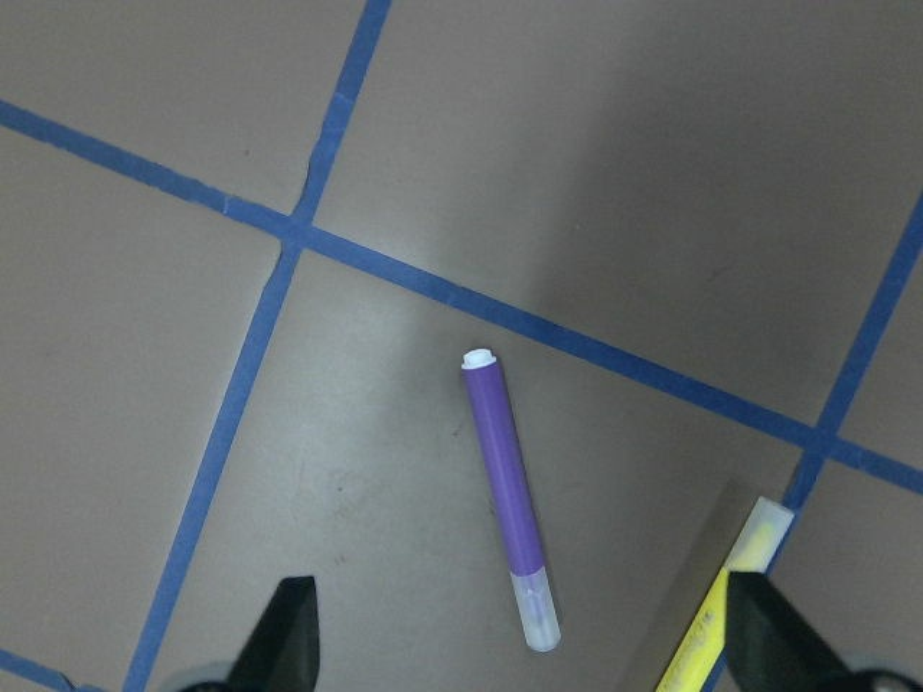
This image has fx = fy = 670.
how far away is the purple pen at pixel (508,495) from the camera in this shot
276 millimeters
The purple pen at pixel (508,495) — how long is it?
134 millimeters
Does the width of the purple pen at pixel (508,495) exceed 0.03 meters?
no
